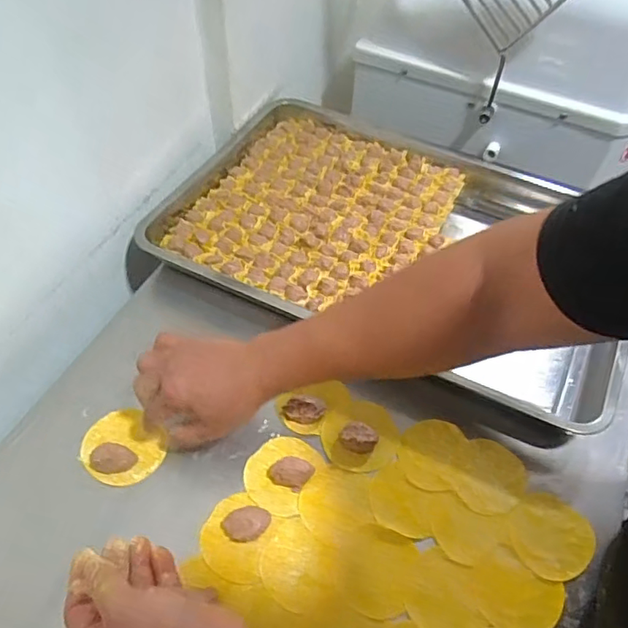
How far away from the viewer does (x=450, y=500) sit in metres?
0.517

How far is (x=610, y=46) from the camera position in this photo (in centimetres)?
82.6

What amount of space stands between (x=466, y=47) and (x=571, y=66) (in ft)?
0.521

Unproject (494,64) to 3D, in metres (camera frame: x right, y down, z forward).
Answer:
(0.286, -0.381, 0.891)

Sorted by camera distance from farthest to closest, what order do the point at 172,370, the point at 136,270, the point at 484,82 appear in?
the point at 484,82, the point at 136,270, the point at 172,370

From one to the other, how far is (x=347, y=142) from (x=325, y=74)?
326mm

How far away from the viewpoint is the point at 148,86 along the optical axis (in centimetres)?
71.7

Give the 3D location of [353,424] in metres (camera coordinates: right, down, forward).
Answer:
(0.044, 0.121, 0.557)

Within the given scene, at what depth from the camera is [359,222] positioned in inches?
29.38

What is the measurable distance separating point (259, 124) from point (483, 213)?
0.371m

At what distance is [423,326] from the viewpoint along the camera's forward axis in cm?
42.9

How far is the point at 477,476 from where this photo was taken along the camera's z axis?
21.17 inches

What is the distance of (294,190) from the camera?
2.559 feet

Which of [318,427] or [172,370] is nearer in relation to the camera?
[172,370]

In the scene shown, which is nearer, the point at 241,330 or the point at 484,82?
the point at 241,330

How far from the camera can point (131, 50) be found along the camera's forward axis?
67.9 centimetres

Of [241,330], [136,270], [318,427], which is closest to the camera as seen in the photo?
[318,427]

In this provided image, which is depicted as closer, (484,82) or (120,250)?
(120,250)

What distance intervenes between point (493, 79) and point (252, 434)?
0.703m

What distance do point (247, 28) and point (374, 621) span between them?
2.894ft

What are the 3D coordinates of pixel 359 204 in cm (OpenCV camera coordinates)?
(6.6, -14.4, 77.0)

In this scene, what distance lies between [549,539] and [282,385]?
0.305m

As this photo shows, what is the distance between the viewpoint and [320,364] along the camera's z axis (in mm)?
476
